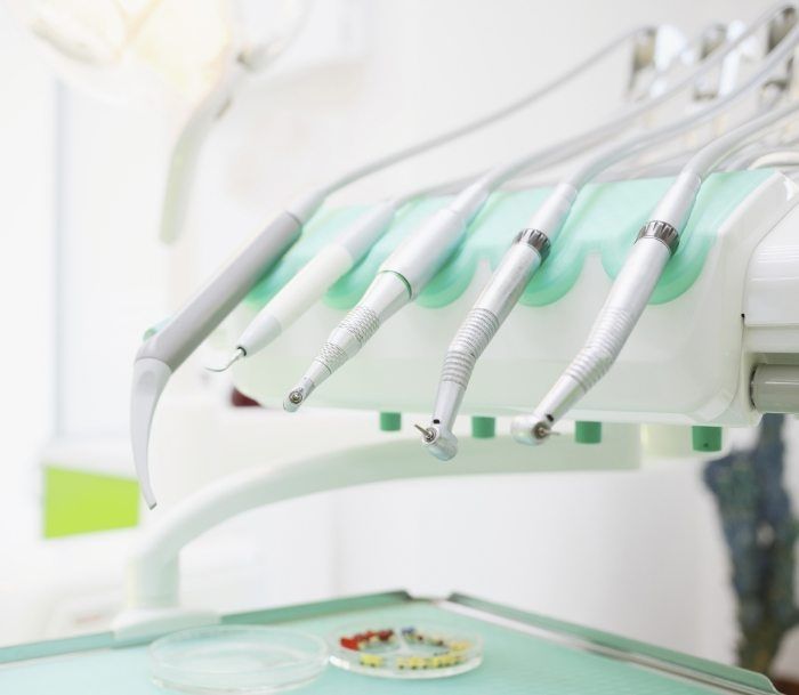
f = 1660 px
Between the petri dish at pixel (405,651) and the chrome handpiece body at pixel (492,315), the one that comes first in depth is the chrome handpiece body.
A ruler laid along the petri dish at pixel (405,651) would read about 4 inches.
